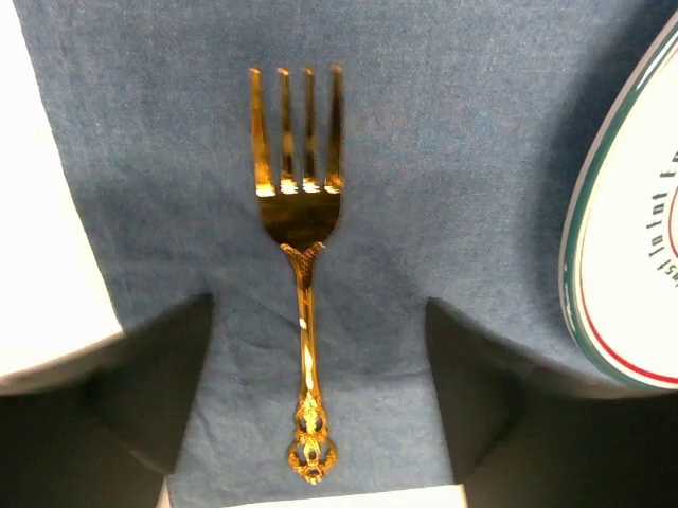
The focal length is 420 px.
**Can you tell if pixel <130, 189> is more than 23 cm away from the camera? True or false?**
False

**Please report the distance between the lens and pixel <160, 340>.**
Approximately 11.5 cm

**Estimate the extra distance from the camera to pixel <329, 487> compared with pixel <317, 261>.**
Approximately 8.0 cm

**Is pixel <448, 325> in excess of 5 cm from the lens? True or false?**
True

**Is it pixel <523, 479> or the fork at <302, 266> that's closer to the camera?**
Pixel <523, 479>

**Length of the straight line joining pixel <523, 479> and the fork at <302, 266>?**
Approximately 9.1 cm

